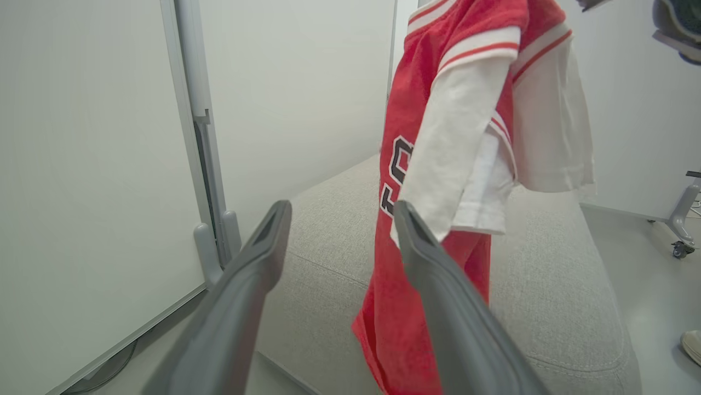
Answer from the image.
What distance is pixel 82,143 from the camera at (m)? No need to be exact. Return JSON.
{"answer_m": 0.41}

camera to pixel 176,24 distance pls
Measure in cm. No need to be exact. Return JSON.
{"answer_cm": 50}

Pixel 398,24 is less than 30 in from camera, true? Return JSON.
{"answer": false}

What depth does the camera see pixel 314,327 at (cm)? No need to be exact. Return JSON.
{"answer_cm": 37}

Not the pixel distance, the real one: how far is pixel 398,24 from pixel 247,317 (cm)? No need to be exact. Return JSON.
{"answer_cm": 145}

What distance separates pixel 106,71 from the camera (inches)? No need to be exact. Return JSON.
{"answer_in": 17}

